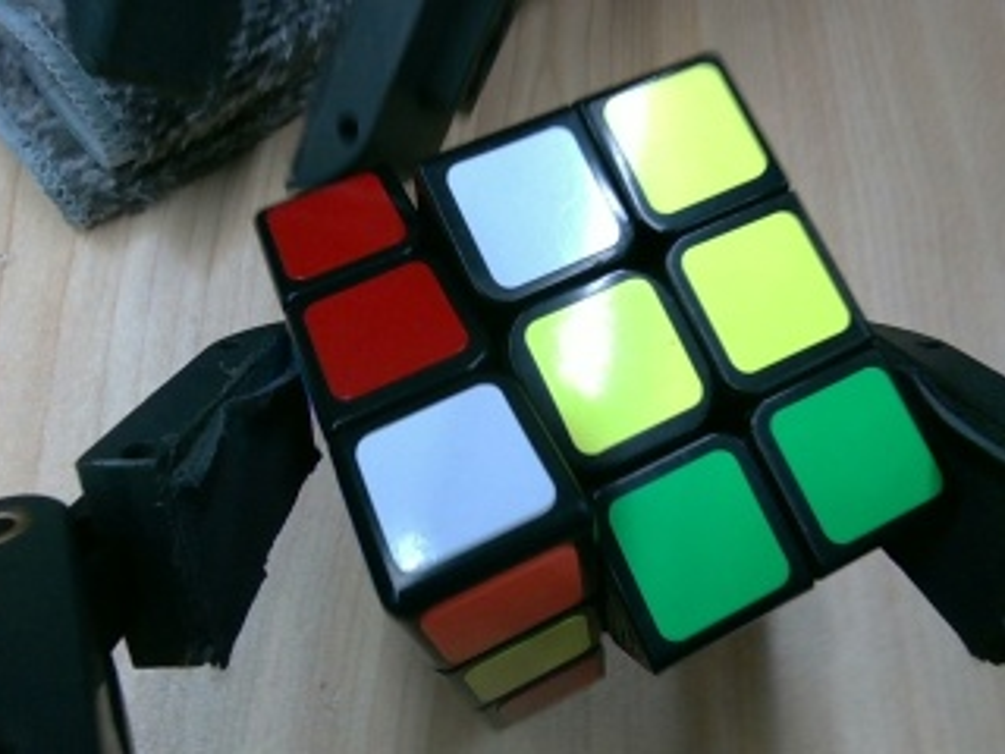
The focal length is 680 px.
Prompt: If someone accidentally deleted half the image and the part of the grey cloth located at (x=111, y=139) survived, which half went, right or left?
Response: Right

Prompt: Which way should the gripper drift, left or right, to steer clear of the grey cloth located at (x=111, y=139)?
Response: Right

